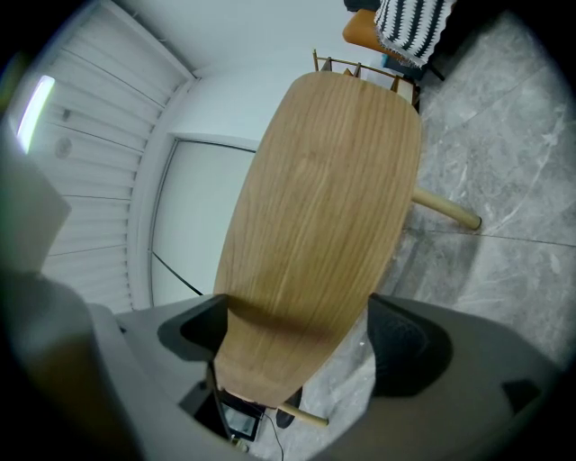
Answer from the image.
**How far are the surface at (233, 201) and the surface at (210, 259) from each other?
[1] 0.33 m
[2] 1.56 m
[3] 0.71 m**
3

**distance camera the surface at (233, 201)
[1] 0.71 m
[2] 1.31 m
[3] 0.20 m
[4] 0.38 m**
2

**how much further back is the surface at (210, 259) compared to the surface at (256, 111)
[1] 0.38 m
[2] 0.18 m**
1

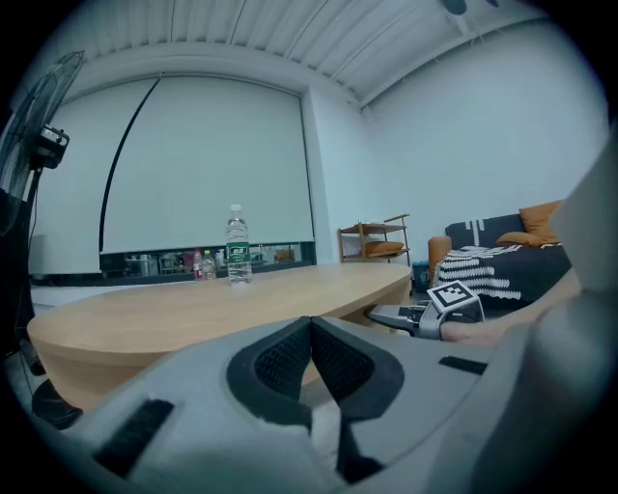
**How far are the surface at (196, 171) and the surface at (294, 247) from each other?
[1] 0.60 m
[2] 1.13 m**
2

**distance camera the surface at (334, 296)
[1] 0.48 m
[2] 0.23 m**
2

**how much further back is the surface at (338, 120) compared to the surface at (305, 288)
[1] 1.16 m
[2] 0.79 m**
1

